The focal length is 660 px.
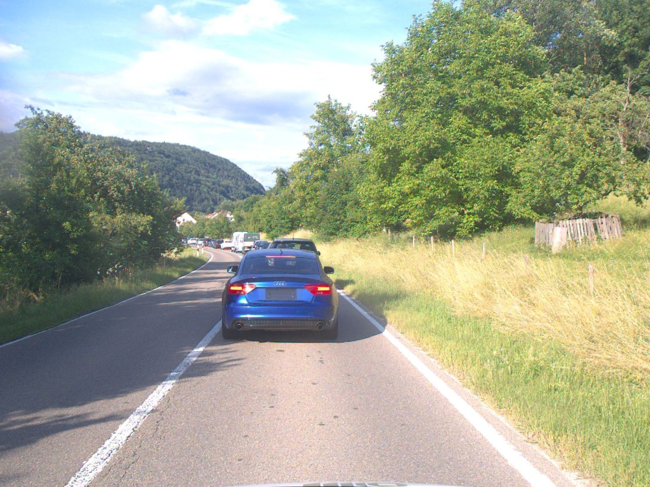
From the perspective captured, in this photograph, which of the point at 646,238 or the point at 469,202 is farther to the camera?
the point at 469,202

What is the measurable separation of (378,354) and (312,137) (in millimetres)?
57539

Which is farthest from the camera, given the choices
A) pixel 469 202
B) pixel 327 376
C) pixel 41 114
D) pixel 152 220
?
pixel 41 114

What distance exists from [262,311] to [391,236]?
30634mm

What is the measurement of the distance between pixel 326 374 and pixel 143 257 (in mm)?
25933

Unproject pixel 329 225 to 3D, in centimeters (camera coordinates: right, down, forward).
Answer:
(43, -153, 5820)

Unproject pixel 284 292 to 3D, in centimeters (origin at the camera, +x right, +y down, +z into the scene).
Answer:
(-58, 68, 946)

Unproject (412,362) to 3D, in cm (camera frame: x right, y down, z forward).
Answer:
(113, 146, 850)

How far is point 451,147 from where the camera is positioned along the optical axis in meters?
30.9

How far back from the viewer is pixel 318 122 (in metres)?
65.5

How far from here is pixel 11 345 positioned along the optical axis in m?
9.66

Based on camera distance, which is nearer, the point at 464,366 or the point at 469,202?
the point at 464,366

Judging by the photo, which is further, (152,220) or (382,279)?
(152,220)

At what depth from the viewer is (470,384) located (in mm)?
7163

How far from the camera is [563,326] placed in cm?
915

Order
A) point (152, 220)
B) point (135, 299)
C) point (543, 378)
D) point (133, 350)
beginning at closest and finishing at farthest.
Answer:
point (543, 378), point (133, 350), point (135, 299), point (152, 220)

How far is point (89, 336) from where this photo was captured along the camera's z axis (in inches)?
414

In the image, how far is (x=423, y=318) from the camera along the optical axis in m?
12.1

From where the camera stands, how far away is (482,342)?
912cm

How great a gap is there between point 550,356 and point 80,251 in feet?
53.4

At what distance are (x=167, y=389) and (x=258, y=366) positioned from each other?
1.53 m

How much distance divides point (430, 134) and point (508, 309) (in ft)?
61.1

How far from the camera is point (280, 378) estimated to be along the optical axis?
24.7ft
